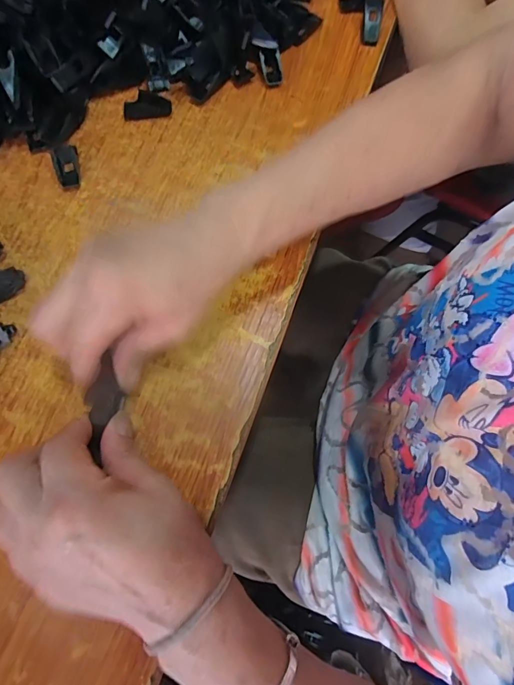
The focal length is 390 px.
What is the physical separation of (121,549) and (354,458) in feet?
0.761

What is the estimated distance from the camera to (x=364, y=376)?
37.1 cm

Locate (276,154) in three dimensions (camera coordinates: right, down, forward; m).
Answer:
(0.017, -0.163, 0.341)

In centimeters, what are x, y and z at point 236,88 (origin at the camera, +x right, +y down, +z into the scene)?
(-1.9, -23.4, 36.2)

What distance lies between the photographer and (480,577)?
0.182 meters

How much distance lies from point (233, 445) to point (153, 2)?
37.1cm

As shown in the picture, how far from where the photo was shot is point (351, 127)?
0.255 meters

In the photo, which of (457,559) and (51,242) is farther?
(51,242)

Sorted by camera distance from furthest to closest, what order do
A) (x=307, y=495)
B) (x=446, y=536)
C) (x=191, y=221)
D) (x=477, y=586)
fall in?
1. (x=307, y=495)
2. (x=191, y=221)
3. (x=446, y=536)
4. (x=477, y=586)

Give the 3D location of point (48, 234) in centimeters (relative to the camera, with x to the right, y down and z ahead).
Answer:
(-16.6, -8.6, 31.3)

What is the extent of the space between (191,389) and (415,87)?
0.827 feet

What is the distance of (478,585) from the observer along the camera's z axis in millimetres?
184

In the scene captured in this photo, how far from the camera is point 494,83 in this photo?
0.235 metres

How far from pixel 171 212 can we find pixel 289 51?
210mm

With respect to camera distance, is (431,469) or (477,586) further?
(431,469)

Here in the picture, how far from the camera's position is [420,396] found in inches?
9.69

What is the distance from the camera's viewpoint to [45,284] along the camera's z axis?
0.298 meters

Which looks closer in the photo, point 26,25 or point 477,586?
point 477,586

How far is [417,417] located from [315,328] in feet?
0.767

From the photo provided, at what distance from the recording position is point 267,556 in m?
0.370

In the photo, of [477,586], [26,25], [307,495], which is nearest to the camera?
[477,586]

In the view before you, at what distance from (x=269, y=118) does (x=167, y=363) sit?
0.241 metres

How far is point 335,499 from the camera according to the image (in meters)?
0.373
